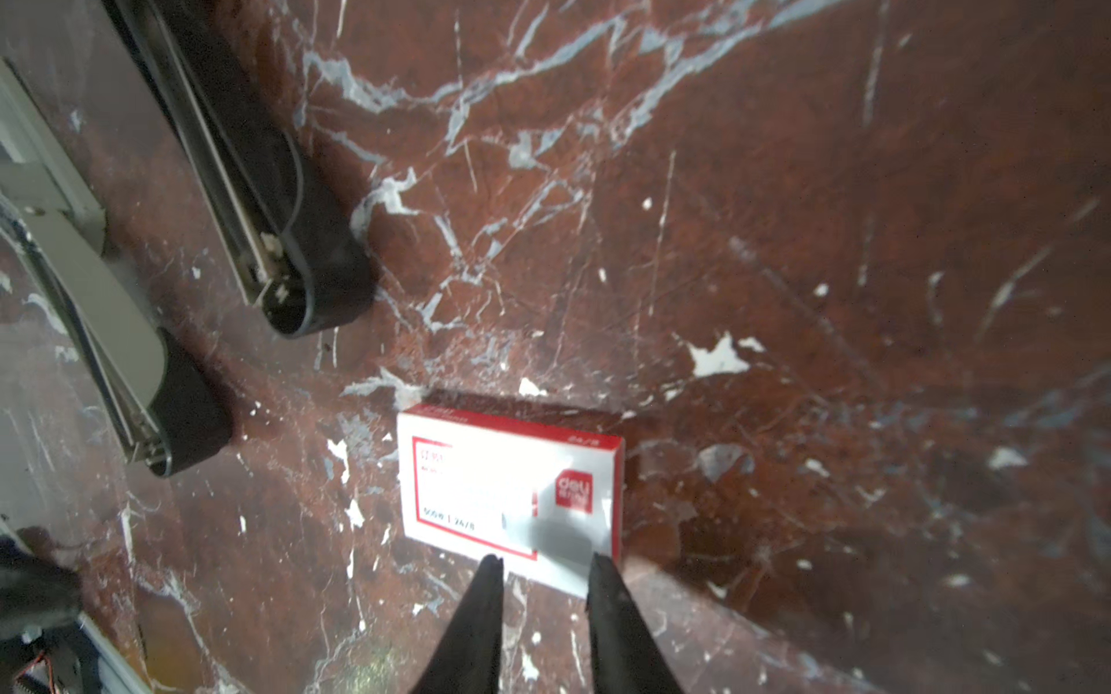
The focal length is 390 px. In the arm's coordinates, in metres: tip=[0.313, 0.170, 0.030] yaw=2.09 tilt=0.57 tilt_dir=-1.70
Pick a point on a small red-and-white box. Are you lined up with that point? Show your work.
Small red-and-white box: at (511, 487)
Going straight down, the gripper lands at: (552, 550)
Offset right in the picture ≈ -0.013 m
Offset up in the picture ≈ 0.014 m
Picture right, in the arm's axes = (cos(yaw), sin(yaw)) = (cos(2.09), sin(2.09)) = (-0.496, 0.868)
Picture up, in the arm's axes = (-sin(yaw), cos(yaw)) = (-0.868, -0.496)
Move = offset right × picture right + offset up × picture up = -0.013 × (-0.496, 0.868) + 0.014 × (-0.868, -0.496) = (-0.006, -0.018) m
Target = tip + move = (0.313, 0.170) + (-0.006, -0.018) = (0.307, 0.152) m
Distance to move = √((-0.006)² + (-0.018)²) = 0.019 m
Lined up (within 0.02 m)? 0.019 < 0.02, so yes
